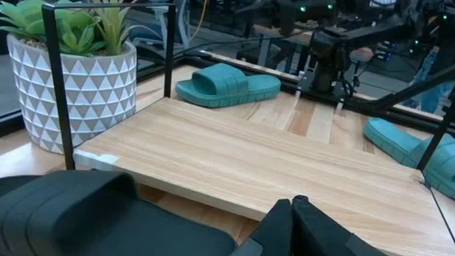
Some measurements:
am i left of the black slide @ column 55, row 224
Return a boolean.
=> false
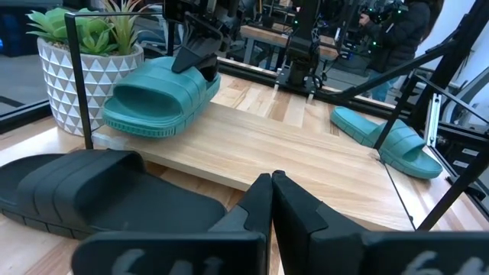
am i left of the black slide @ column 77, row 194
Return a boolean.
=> false
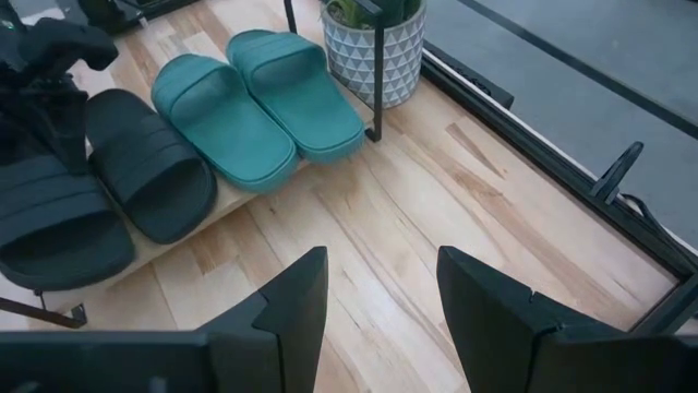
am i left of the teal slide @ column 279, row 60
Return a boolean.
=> false
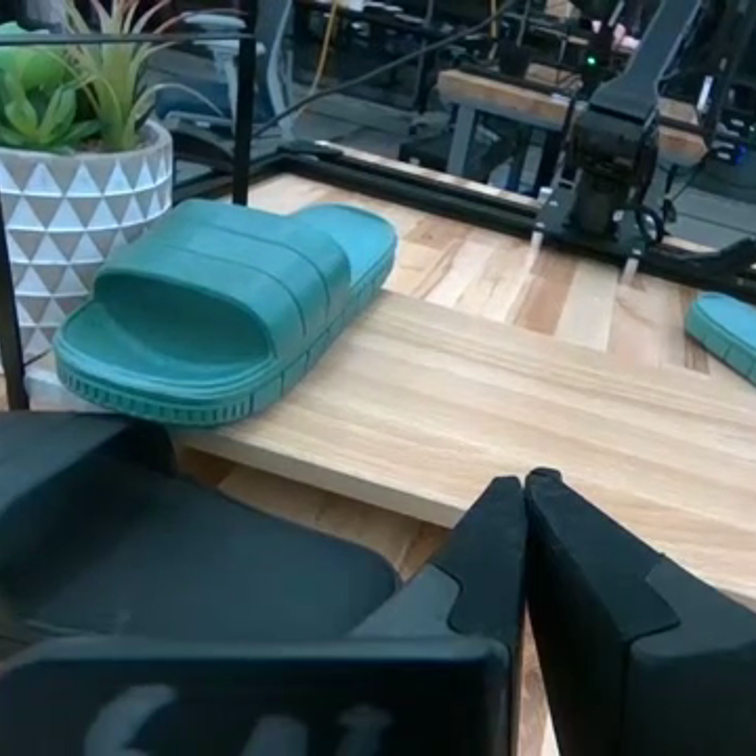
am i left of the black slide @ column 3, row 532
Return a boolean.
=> false
